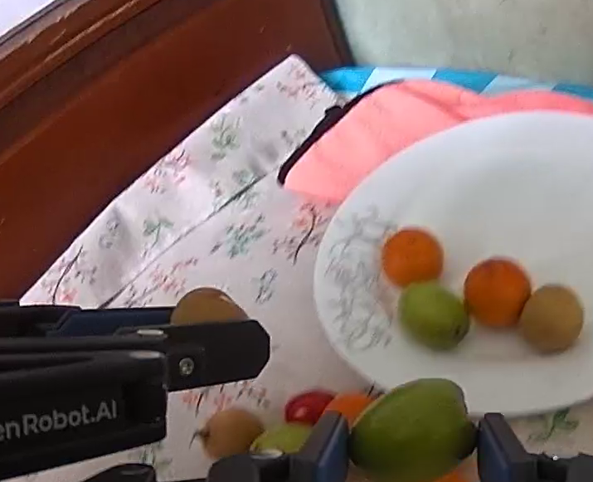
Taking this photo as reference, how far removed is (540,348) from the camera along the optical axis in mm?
242

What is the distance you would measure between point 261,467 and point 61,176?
38.4cm

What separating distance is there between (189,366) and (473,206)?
225mm

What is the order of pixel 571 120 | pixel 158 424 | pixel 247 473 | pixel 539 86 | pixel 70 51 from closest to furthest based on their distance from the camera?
pixel 247 473 → pixel 158 424 → pixel 571 120 → pixel 70 51 → pixel 539 86

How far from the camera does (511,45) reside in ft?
1.50

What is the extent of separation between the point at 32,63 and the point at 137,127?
104 mm

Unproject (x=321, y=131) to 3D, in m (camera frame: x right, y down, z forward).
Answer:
(0.015, -0.073, 0.406)

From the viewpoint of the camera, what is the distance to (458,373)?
25.2 cm

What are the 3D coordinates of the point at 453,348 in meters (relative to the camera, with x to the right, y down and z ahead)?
(0.069, 0.048, 0.266)

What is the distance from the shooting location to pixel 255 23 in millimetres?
510

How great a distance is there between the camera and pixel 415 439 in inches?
5.02

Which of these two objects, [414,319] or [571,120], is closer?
[414,319]

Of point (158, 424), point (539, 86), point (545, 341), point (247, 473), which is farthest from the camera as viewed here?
point (539, 86)

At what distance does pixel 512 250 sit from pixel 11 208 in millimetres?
336

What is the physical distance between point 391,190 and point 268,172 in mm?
144

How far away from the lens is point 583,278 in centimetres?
26.8

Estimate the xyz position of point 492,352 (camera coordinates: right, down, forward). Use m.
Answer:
(0.085, 0.049, 0.257)

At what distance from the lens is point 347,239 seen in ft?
1.11

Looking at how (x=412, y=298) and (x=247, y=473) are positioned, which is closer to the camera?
(x=247, y=473)

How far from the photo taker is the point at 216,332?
0.521 feet

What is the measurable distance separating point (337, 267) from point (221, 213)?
15.2 cm

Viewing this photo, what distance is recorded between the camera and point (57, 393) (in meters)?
0.10

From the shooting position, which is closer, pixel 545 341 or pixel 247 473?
pixel 247 473
